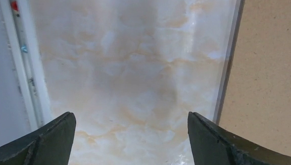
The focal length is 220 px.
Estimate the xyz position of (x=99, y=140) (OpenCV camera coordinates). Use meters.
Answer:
(-0.041, 0.051, 0.189)

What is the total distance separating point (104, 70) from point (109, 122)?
4.7 centimetres

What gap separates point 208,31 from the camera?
0.479ft

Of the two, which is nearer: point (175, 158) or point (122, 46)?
point (122, 46)

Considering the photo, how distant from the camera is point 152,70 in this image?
0.525 ft

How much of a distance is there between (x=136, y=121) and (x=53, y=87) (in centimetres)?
7.2

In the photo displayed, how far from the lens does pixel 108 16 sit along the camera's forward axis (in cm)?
14.7

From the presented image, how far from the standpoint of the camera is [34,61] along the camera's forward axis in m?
0.166

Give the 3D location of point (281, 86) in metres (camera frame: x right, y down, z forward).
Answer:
(0.094, 0.003, 0.157)

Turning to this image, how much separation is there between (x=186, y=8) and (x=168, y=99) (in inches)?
2.59

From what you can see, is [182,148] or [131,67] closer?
[131,67]

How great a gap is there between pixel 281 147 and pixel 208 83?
8.1 cm

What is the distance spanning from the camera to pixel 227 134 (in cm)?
10.3

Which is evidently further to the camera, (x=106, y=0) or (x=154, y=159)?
(x=154, y=159)

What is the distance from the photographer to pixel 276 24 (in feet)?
0.464

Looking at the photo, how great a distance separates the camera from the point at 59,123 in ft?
0.370

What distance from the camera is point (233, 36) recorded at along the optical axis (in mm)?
146
